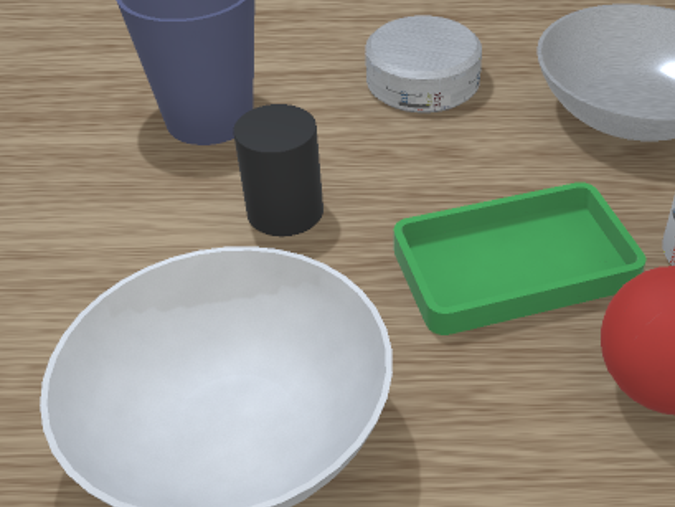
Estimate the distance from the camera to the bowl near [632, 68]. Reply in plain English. About 26.1 inches.
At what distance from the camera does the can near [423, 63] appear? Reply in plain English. 24.8 inches, roughly.
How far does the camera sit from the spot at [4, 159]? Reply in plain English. Approximately 24.8 inches.
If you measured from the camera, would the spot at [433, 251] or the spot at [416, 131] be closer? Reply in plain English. The spot at [433, 251].
